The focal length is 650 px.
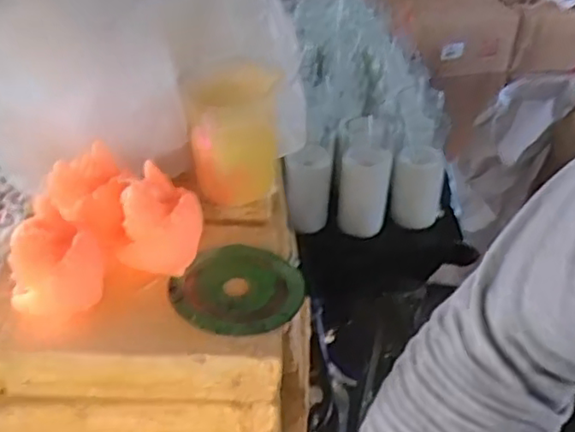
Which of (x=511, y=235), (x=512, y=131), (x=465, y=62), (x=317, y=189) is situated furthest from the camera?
(x=465, y=62)

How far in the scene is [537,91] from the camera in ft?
5.96

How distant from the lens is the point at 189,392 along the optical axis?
413 millimetres

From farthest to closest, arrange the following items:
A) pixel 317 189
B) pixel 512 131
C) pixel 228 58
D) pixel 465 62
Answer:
pixel 465 62 → pixel 512 131 → pixel 317 189 → pixel 228 58

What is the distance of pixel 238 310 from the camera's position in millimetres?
438

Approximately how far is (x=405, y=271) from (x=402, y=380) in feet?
2.07

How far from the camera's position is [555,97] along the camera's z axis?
1823 millimetres

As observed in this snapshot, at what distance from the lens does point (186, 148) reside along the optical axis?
53.8cm

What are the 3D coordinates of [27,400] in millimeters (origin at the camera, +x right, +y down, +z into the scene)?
(-171, 122, 407)

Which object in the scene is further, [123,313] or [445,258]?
[445,258]

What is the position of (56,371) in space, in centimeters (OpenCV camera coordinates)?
(-14.7, 9.9, 39.6)

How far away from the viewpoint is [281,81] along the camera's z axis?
1.709ft

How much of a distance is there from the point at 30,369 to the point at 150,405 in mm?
81

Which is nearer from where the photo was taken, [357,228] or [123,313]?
[123,313]

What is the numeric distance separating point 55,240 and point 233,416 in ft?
0.54

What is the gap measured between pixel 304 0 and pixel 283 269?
1175 mm

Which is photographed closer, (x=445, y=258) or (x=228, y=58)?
(x=228, y=58)

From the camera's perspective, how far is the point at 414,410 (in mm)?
404

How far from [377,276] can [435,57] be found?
153.1cm

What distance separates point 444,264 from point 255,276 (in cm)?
64.4

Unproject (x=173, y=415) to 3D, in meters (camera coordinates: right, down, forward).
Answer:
(-0.076, 0.133, 0.422)

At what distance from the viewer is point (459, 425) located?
398mm

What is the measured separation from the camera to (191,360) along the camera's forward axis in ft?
1.32
